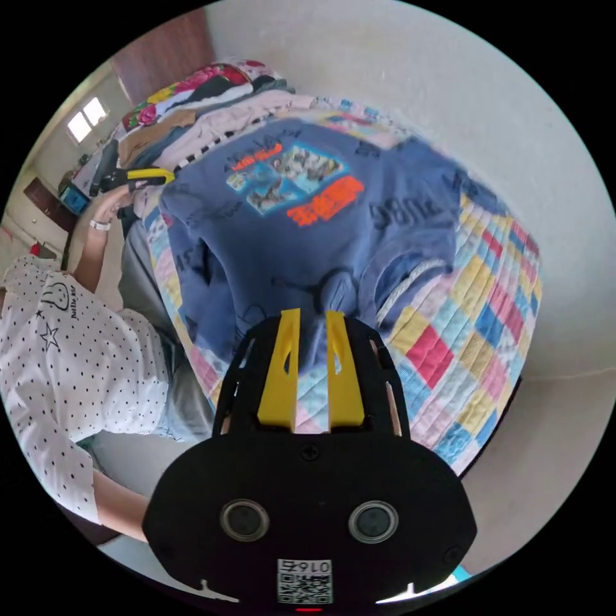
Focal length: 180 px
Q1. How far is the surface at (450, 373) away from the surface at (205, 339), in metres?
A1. 0.347 m

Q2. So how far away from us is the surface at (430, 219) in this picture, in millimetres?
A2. 270 mm

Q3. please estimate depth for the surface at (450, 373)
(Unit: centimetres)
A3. 20.7 cm

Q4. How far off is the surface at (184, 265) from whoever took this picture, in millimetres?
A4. 240 mm

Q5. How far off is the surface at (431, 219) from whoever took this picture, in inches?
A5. 10.6 in

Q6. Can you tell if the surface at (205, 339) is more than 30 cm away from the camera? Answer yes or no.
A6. no

